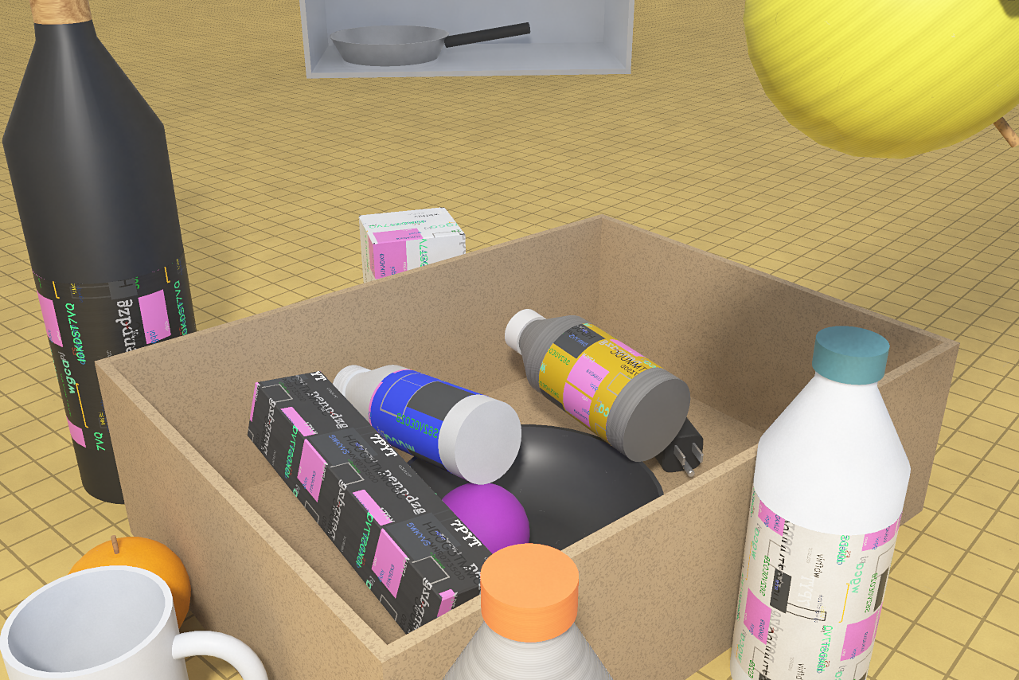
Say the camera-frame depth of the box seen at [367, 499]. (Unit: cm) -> 48.4
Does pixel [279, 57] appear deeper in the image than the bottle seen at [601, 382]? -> yes
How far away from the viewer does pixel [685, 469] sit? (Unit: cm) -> 64.9
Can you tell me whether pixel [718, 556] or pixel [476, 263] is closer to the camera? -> pixel [718, 556]
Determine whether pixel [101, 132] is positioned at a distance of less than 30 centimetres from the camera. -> no
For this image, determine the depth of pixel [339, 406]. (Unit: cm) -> 54.7
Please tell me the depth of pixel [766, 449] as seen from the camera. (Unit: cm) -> 44.0
